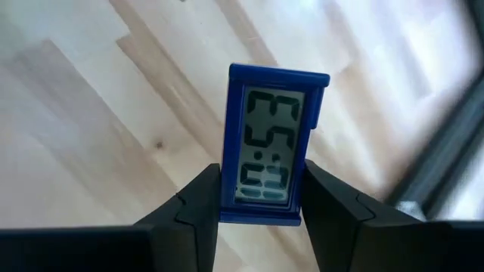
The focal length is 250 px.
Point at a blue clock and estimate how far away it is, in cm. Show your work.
Pixel: (274, 95)
Edges: (267, 223), (279, 68)
Size in pixels = √((279 − 267)² + (223 − 68)²) = 155 px
Physical size ≈ 5.9 cm
Distance from the camera = focal length × physical size / size in pixels = 250 × 5.9 / 155 = 9.5 cm
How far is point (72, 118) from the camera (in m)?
0.155
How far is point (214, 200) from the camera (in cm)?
8.2
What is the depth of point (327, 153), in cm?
24.4
